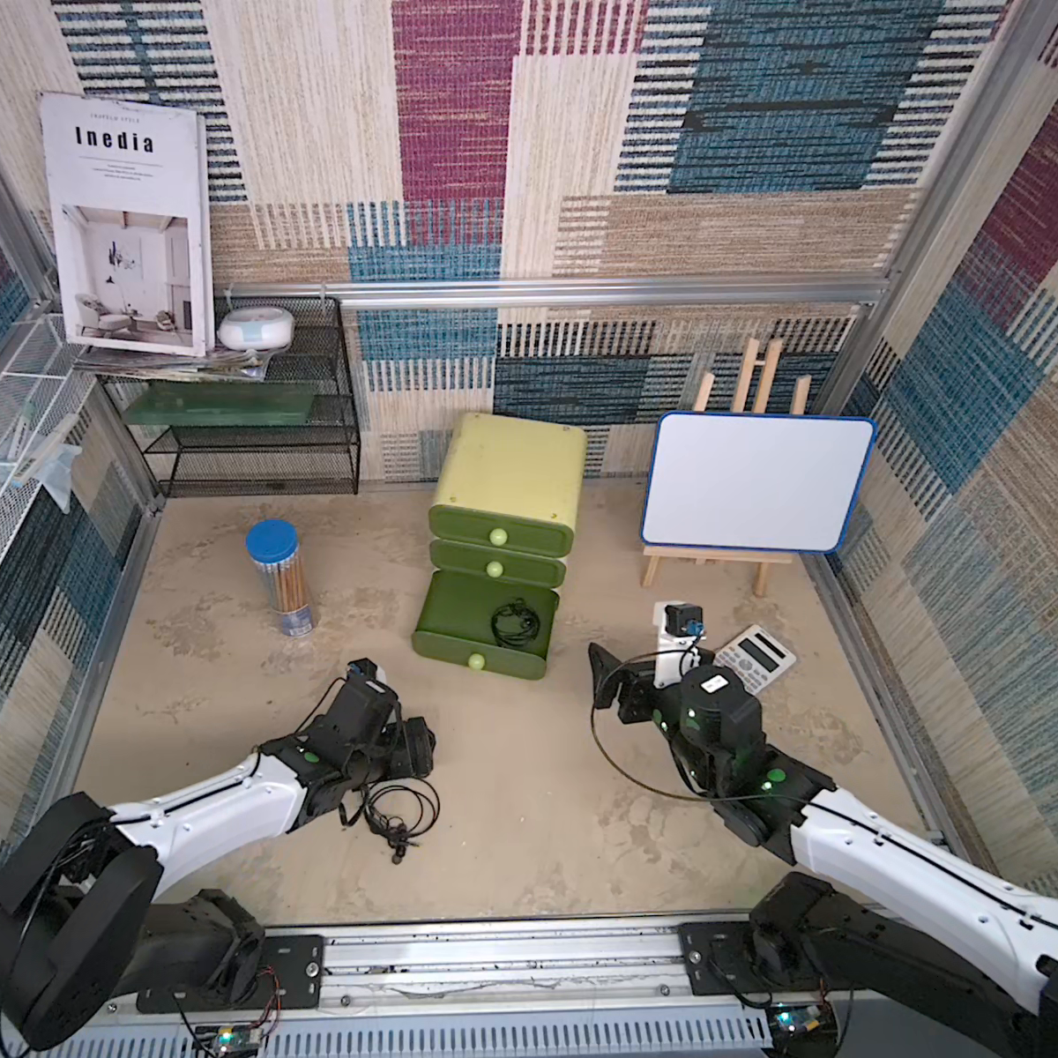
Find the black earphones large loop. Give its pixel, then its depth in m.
(495, 616), 1.035 m
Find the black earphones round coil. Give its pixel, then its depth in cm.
(513, 622), 103.3 cm
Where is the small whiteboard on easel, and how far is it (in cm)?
(724, 486), 99.6 cm
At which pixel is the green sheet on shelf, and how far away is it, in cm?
(153, 406), 102.2 cm
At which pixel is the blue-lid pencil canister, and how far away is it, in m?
(272, 545), 0.887 m
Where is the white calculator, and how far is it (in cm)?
(759, 660), 98.3 cm
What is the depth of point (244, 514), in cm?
119.9
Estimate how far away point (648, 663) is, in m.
0.739
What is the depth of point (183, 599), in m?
1.087
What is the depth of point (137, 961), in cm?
50.3
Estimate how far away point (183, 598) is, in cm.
108.7
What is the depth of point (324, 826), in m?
0.857
